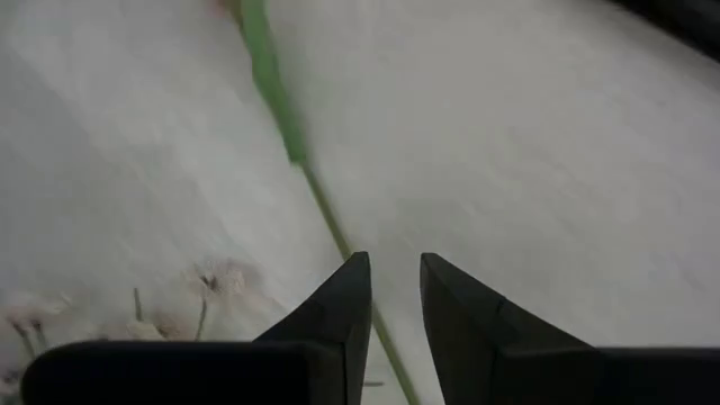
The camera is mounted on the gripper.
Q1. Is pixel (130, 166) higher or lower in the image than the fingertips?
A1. higher

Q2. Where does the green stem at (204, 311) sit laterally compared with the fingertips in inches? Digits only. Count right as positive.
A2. -3.6

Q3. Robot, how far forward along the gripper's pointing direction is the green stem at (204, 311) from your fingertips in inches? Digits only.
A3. 2.2

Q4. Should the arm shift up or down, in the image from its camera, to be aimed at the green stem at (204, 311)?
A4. down

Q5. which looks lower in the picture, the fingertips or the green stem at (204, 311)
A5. the green stem at (204, 311)

